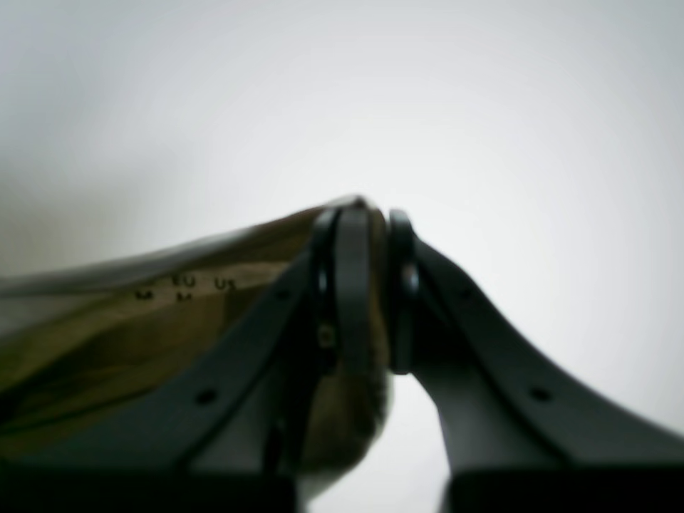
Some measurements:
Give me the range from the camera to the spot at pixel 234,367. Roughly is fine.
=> about 0.07 m
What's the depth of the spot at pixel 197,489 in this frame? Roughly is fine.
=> about 0.04 m
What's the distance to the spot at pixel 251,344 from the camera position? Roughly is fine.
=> about 0.07 m
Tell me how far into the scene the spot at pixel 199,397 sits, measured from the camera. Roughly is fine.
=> about 0.06 m
